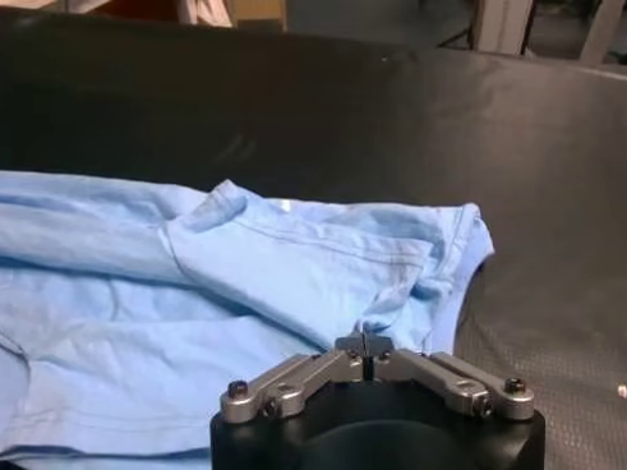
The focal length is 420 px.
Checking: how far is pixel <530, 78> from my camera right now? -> It's roughly 44.4 cm from the lens.
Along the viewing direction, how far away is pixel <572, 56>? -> 225.2 cm from the camera.
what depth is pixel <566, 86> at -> Depth: 42.8 cm.
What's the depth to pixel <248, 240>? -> Approximately 28.5 cm.
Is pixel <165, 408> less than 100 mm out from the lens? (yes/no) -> No.
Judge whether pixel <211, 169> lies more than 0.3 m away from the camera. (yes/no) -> Yes.
